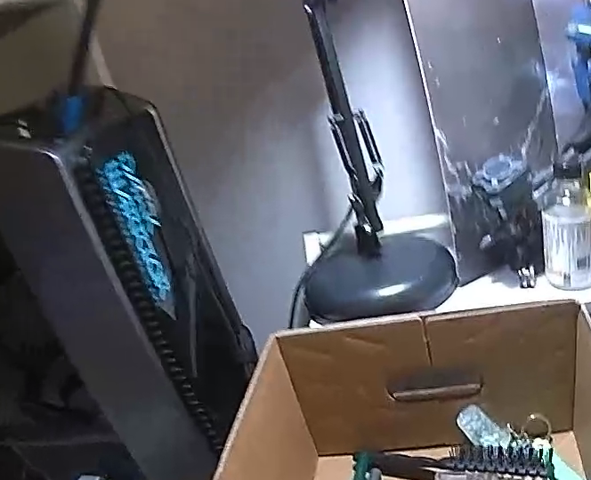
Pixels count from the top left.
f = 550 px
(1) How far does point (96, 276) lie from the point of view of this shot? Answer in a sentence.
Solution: It's about 0.405 m away.
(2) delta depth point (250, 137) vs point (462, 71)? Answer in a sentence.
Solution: Depth difference is 0.150 m.
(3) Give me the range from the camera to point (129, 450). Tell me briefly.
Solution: Close to 0.467 m.
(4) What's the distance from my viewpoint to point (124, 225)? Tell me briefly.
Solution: Approximately 0.426 m.
